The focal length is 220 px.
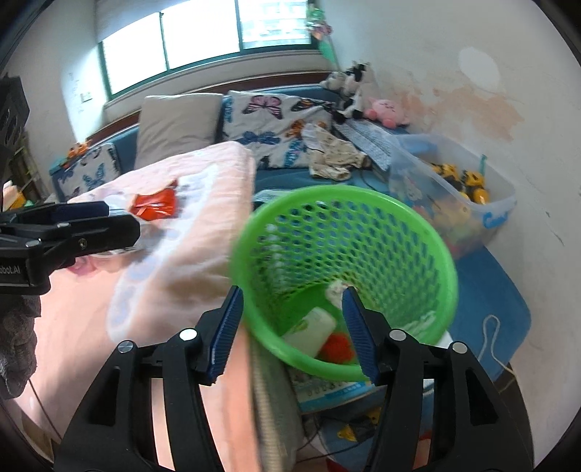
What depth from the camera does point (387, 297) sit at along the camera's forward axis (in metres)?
0.362

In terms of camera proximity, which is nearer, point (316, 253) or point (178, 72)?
point (316, 253)

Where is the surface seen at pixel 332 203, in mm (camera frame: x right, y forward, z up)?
(61, 335, 48)

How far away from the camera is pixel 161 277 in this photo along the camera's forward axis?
24.5 cm

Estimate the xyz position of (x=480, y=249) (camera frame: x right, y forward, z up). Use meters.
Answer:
(0.650, 0.572, -0.051)

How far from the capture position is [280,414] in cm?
15.1

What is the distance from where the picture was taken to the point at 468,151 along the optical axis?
58.1 cm

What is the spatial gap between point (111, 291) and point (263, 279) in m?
0.225

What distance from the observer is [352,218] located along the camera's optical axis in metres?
0.350

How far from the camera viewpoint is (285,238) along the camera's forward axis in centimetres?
32.9

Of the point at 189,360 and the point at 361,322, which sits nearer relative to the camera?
the point at 189,360

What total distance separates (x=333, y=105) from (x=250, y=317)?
1.255 metres

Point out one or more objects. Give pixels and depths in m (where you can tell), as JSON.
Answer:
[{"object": "clear toy bin", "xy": [471, 206]}, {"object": "orange-red scrap", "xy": [337, 344], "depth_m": 0.316}, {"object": "green basket", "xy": [363, 196], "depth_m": 0.324}, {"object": "white paper cup", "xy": [311, 330]}, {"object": "cord", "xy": [492, 352]}]

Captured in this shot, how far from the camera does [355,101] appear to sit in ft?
3.241

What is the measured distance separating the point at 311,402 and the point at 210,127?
123.7cm

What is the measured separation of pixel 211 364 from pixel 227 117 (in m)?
1.233

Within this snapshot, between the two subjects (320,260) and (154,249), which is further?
(320,260)

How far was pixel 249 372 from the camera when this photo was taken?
0.164 metres
